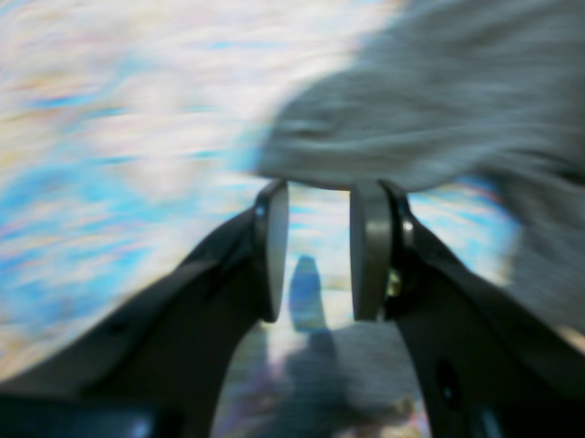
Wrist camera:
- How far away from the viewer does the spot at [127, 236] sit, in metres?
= 0.218
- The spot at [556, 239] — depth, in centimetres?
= 22.3
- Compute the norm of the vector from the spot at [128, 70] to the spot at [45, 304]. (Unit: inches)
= 6.2
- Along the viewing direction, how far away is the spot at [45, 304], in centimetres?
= 21.1
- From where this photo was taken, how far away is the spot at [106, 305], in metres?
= 0.211
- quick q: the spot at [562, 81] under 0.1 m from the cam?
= No
